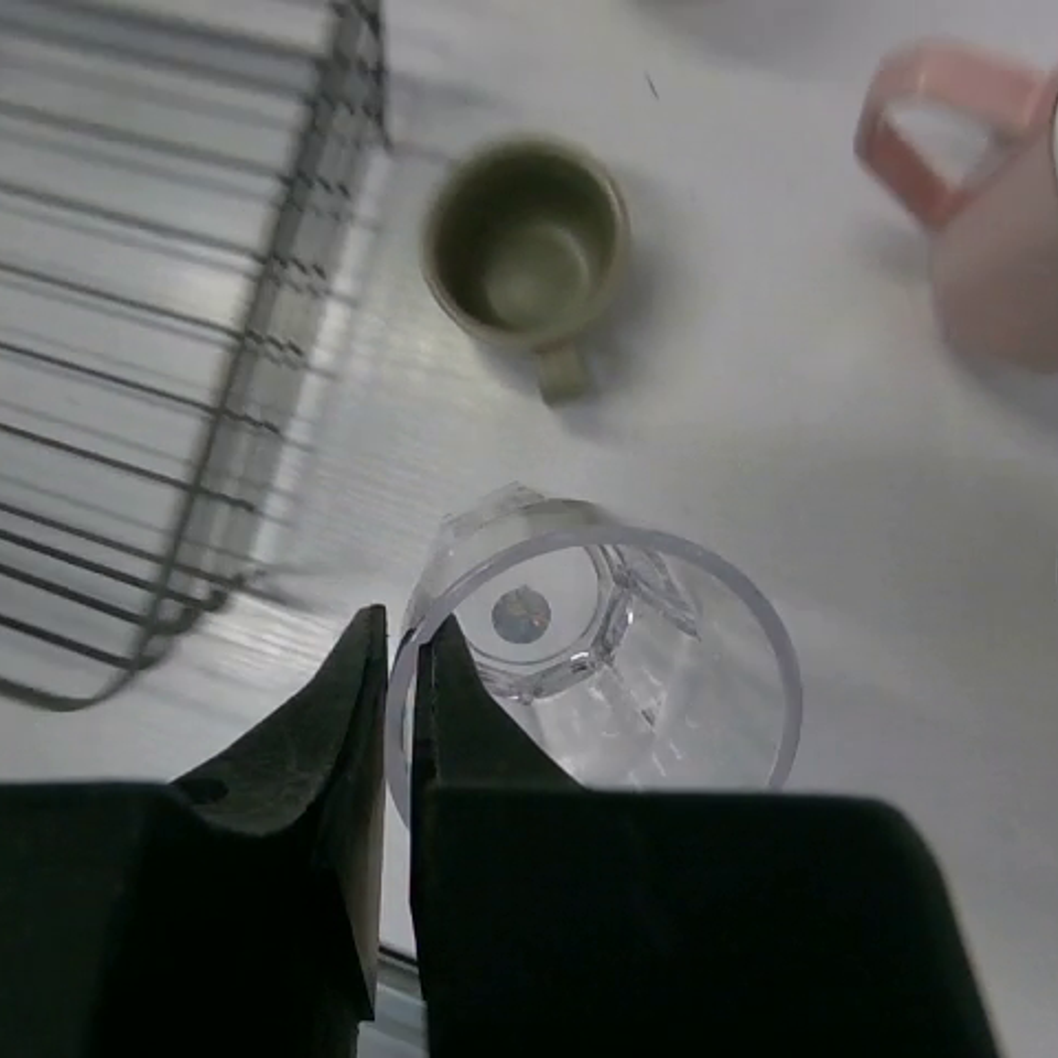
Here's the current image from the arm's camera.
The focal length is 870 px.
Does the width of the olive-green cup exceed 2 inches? Yes
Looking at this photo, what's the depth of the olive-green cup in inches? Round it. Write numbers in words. Twelve inches
